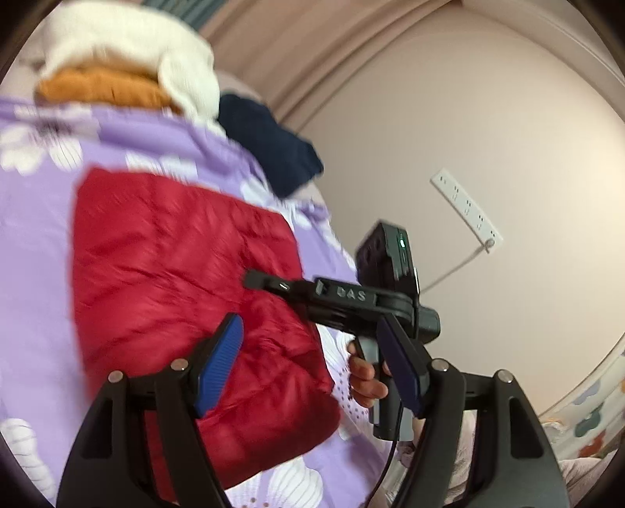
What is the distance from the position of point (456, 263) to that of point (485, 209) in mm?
271

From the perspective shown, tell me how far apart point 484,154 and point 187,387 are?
3.969 ft

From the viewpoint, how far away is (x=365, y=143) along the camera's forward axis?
119.1 cm

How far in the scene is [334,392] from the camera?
12.73 inches

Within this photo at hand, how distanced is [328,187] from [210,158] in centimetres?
93.1

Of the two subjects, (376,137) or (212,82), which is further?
(376,137)

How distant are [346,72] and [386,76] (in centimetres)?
25.8

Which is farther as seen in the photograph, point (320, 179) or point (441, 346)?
point (320, 179)

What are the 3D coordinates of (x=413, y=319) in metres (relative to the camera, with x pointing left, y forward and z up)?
(-0.074, 0.160, -0.048)

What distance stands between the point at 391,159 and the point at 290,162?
2.441 ft

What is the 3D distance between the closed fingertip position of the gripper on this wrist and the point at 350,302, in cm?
3.4

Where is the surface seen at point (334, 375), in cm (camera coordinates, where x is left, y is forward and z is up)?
(-3.5, 35.2, -19.6)

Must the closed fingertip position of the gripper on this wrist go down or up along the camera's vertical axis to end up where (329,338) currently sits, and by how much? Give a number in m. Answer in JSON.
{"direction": "down", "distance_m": 0.114}

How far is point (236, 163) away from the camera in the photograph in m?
0.501

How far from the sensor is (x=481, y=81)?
0.774m

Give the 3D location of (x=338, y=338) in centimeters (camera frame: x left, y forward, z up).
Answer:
(-4.9, 42.6, -15.8)

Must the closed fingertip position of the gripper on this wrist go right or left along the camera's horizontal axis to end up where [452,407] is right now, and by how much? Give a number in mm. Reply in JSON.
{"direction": "right", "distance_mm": 41}

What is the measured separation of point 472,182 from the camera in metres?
0.842

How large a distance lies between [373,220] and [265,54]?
1.049 m

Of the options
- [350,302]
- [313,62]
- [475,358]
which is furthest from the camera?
[313,62]

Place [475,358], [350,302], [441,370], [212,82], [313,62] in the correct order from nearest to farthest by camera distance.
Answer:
[441,370], [350,302], [212,82], [475,358], [313,62]

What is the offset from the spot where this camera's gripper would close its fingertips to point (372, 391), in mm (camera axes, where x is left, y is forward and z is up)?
(-51, 44, -82)

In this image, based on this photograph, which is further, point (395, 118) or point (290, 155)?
point (395, 118)

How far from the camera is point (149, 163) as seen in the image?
0.341 meters

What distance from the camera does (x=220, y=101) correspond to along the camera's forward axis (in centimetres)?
47.1

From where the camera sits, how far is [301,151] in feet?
1.951

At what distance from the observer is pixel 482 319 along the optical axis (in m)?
0.760
